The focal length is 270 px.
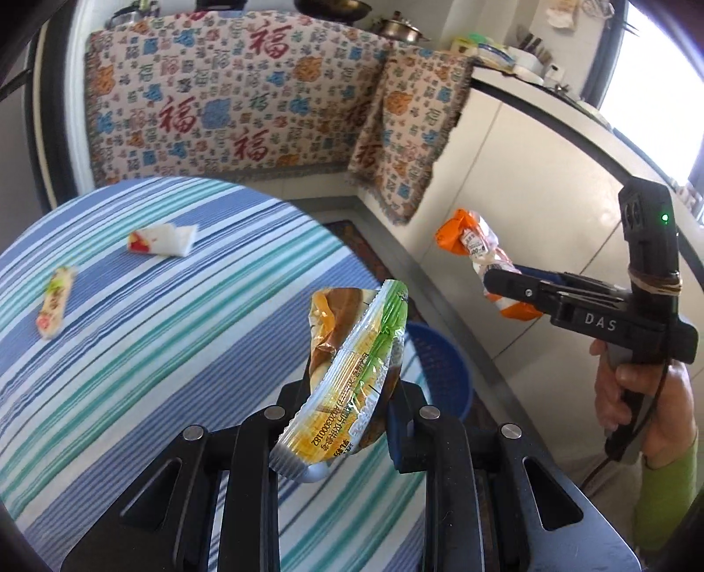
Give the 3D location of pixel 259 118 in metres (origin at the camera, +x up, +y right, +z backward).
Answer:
(0.531, -0.278, -0.678)

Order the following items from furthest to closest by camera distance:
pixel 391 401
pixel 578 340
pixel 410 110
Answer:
1. pixel 410 110
2. pixel 578 340
3. pixel 391 401

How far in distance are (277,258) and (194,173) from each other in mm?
684

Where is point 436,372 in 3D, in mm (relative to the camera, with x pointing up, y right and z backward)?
(-180, 192, -567)

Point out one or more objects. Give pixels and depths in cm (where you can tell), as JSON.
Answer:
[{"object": "narrow snack wrapper", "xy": [55, 304]}, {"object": "striped tablecloth", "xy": [176, 352], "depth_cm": 18.8}, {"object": "white-and-red crumpled wrapper", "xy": [163, 240], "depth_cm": 22.6}, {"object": "green-and-yellow snack wrapper", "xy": [357, 361], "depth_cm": 7.6}, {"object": "basket", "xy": [445, 365], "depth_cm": 54.1}]

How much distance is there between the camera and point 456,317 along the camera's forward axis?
32.20 inches

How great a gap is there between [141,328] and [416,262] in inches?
34.07

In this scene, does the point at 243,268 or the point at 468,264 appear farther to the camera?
the point at 468,264

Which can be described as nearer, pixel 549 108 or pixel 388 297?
pixel 388 297

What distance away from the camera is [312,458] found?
0.201 feet

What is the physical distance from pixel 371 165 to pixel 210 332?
903mm

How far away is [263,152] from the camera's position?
30.82 inches

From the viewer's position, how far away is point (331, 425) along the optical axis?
0.217 feet

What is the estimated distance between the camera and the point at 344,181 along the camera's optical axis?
105.0 centimetres

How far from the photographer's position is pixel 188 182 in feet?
1.17

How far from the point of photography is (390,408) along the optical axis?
0.09 m

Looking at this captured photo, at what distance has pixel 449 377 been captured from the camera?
529 mm

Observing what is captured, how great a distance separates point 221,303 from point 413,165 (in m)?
0.75
